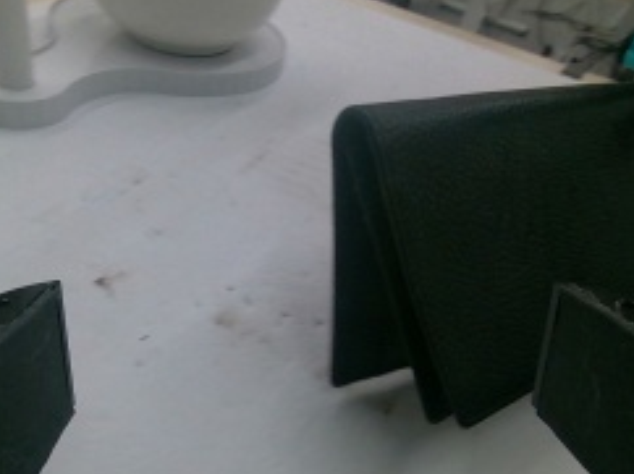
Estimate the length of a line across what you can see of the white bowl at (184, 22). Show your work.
Actual size ≈ 9.4 cm
Edge pixels: (116, 22), (265, 22)
Apparent size = 265 − 116 = 149 px
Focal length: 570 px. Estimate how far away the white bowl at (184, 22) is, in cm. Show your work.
Depth = focal length × actual size / apparent size = 570 × 9.4 / 149 = 36.0 cm
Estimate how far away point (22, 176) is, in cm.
27.0
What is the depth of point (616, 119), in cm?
22.2
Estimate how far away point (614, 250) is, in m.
0.214
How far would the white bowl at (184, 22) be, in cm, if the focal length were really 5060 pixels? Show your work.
Depth = focal length × actual size / apparent size = 5060 × 9.4 / 149 = 319.2 cm
